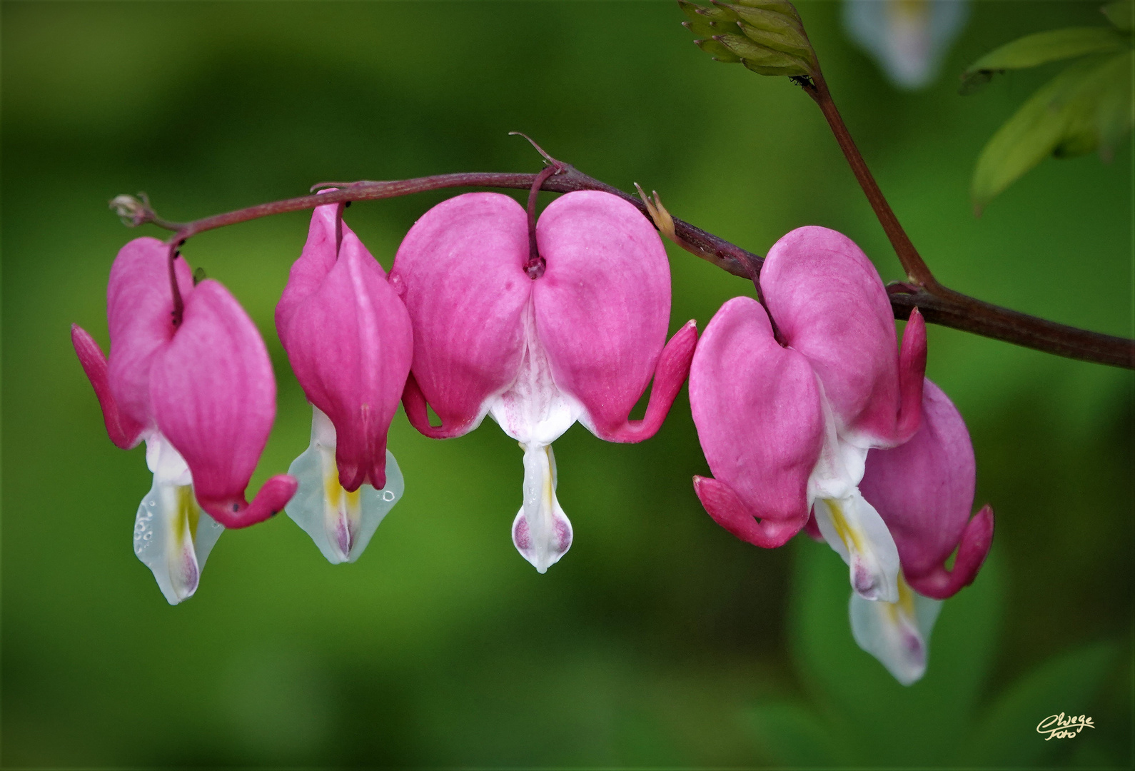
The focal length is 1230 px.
What is the depth value of the bleeding heart flower seen at (540,334)? A rough figure will do. Say it as you would aloud.
Four inches
what is distance between the curved pink petal tip seen at (102,393) and the pink outer petal seen at (346,343)
A rough figure will do. Say it as you would aloud.
One inch
If I'm looking through this camera, how far away is the curved pink petal tip seen at (102,393)? A rough figure will do. Say it as you would aloud.
Four inches
Estimate the distance between the camera and the pink outer petal seen at (346,343). A rough figure will do. Say it as you would aloud.
Four inches
